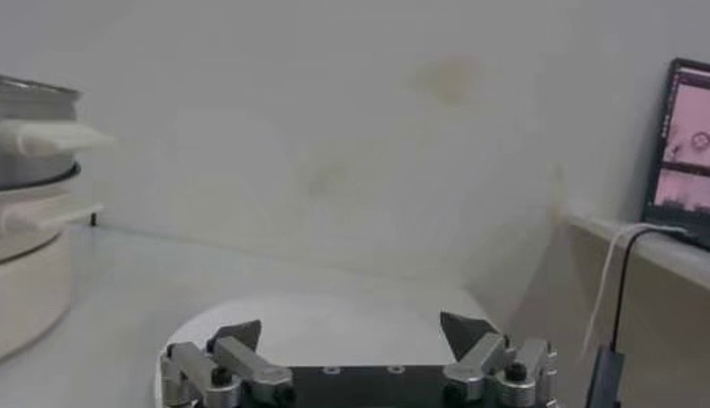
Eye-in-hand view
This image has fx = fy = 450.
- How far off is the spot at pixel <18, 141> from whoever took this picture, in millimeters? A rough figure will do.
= 305
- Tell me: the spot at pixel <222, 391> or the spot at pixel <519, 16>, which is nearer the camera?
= spot at pixel <222, 391>
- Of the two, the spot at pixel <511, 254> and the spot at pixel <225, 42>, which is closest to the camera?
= spot at pixel <225, 42>
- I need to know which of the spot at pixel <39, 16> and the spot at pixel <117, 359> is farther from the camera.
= spot at pixel <39, 16>
